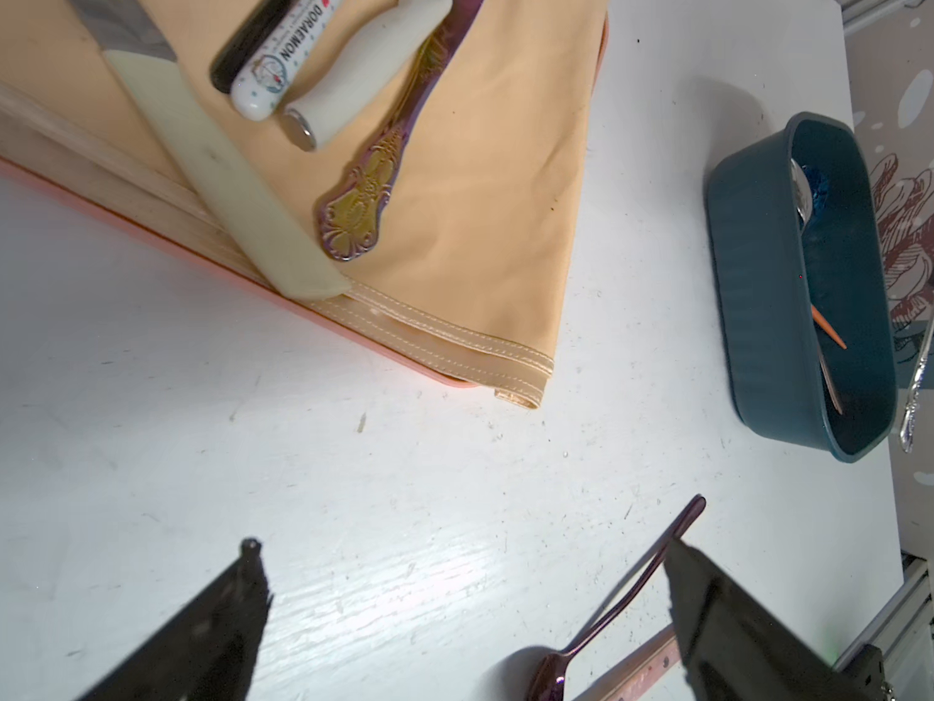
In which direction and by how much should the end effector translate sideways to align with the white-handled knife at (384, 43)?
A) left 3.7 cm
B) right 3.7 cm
A
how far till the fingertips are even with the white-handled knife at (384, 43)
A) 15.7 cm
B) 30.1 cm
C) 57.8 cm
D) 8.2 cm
A
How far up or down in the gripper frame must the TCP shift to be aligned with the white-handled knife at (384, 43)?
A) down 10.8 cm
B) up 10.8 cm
B
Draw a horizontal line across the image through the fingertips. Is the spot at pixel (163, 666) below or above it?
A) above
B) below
B
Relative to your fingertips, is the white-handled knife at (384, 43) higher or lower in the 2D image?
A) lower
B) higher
B
